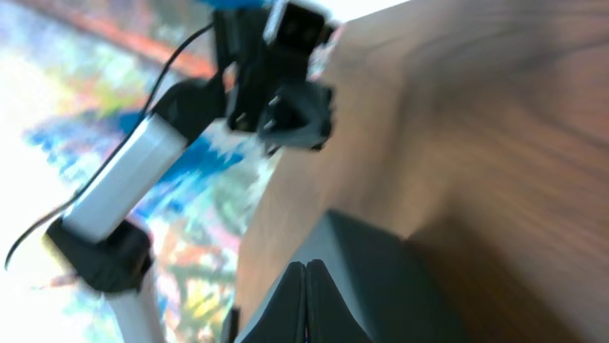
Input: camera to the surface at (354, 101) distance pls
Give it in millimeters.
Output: 542mm
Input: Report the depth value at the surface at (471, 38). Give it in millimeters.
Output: 300mm
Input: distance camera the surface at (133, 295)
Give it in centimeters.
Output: 40.8cm
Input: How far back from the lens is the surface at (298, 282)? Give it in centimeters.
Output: 7.9cm
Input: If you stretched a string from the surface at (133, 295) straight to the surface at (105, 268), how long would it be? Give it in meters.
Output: 0.059m
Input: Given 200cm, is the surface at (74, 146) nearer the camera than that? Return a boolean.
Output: True
